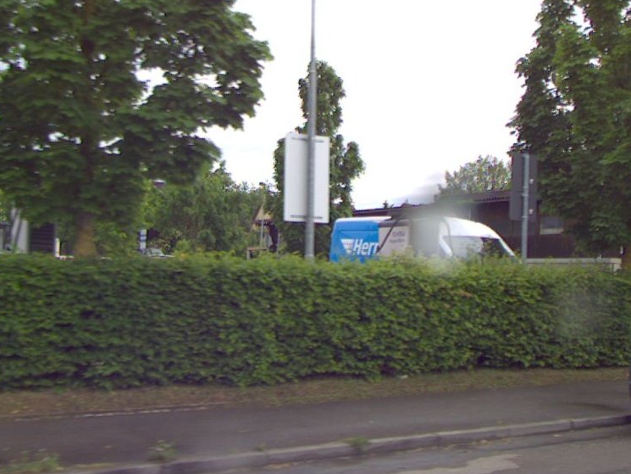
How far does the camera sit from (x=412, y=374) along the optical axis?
11.7m

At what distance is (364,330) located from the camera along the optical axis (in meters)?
11.4

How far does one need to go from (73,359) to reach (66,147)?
238 centimetres

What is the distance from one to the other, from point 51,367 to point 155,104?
3.13m

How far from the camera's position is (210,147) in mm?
9273

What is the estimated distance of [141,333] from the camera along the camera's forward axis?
9.65m

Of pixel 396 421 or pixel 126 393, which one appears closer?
pixel 396 421

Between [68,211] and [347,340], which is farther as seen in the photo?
[347,340]

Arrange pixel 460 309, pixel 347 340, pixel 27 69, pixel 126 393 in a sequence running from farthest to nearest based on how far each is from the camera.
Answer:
pixel 460 309 > pixel 347 340 > pixel 126 393 > pixel 27 69

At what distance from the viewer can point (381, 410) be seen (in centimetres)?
918

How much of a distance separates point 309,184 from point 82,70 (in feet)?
12.0

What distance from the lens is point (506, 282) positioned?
12.9 m

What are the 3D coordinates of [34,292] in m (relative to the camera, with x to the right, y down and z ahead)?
(-3.09, 0.59, 8.91)

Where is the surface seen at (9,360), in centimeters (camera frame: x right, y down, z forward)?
(-337, 130, 888)

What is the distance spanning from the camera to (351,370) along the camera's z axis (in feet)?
37.6

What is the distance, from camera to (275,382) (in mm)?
10494

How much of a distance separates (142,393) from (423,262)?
4.86m

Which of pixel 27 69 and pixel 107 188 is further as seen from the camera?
pixel 107 188

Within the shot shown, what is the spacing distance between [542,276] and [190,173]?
6.39 m

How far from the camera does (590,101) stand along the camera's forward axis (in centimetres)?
1442

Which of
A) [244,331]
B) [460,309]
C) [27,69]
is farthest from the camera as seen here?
[460,309]

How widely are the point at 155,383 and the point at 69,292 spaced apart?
1.50 metres

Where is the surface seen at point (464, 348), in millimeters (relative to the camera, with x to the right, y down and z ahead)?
(2181, 1595, 12524)
